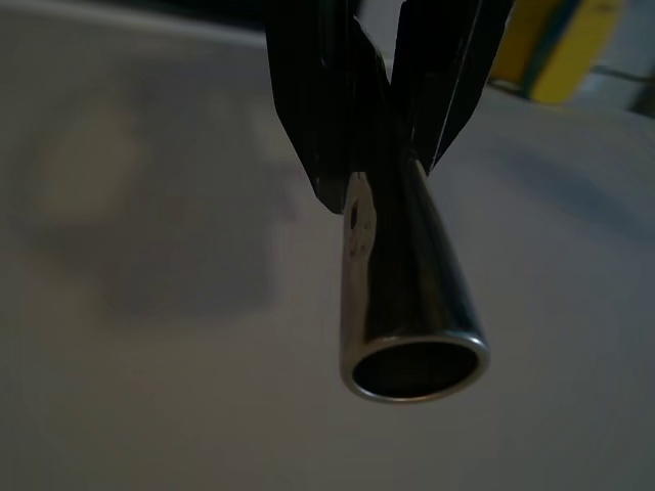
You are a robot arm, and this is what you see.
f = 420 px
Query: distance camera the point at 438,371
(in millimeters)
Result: 65 mm
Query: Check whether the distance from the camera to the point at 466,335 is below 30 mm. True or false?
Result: False
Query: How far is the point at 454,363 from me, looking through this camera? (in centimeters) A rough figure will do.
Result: 6 cm
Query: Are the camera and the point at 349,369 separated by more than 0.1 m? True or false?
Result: False
